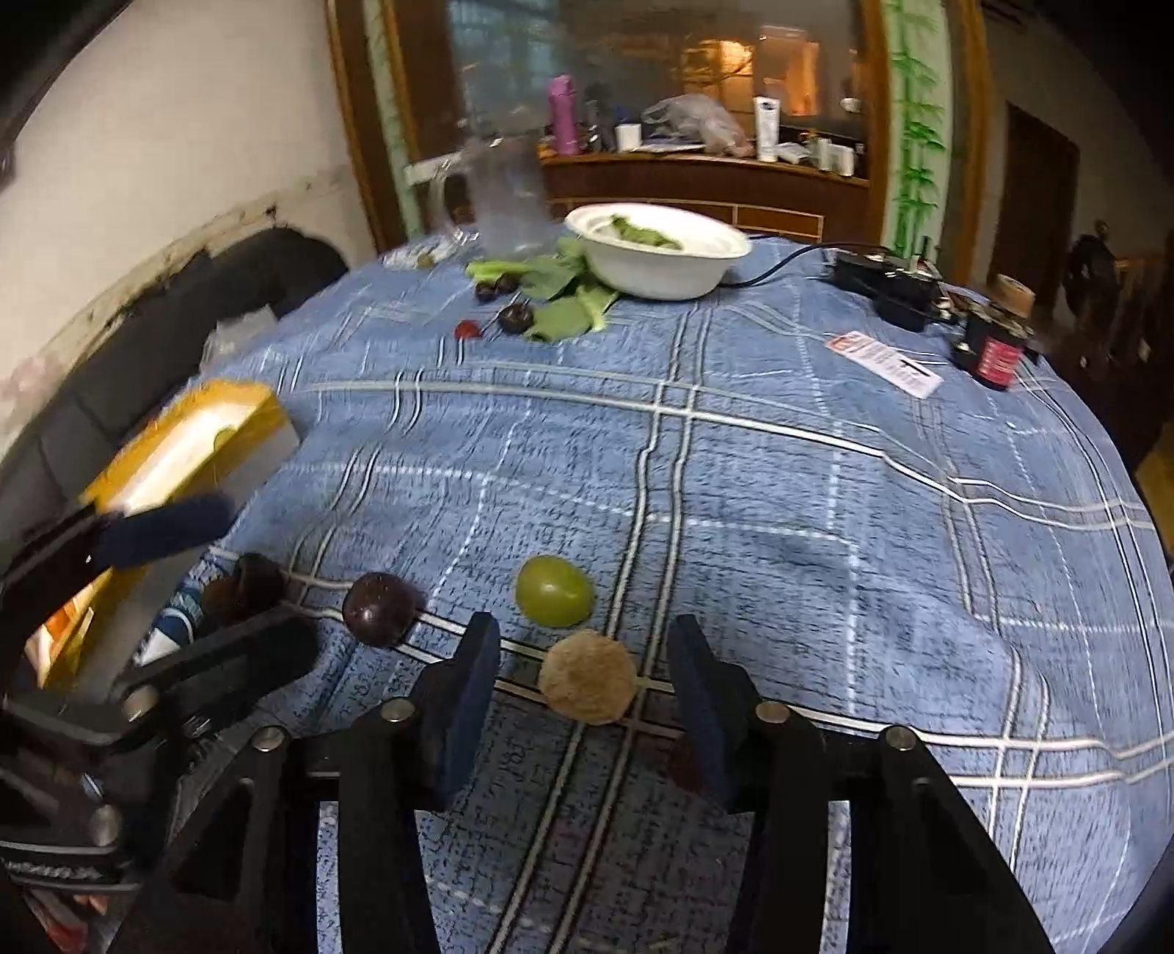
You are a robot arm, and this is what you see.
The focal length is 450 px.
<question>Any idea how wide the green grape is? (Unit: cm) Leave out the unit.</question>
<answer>2.8</answer>
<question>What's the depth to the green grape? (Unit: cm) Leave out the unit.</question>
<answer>14.4</answer>
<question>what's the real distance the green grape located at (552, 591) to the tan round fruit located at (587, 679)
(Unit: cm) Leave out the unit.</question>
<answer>3.2</answer>
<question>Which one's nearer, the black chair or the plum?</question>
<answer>plum</answer>
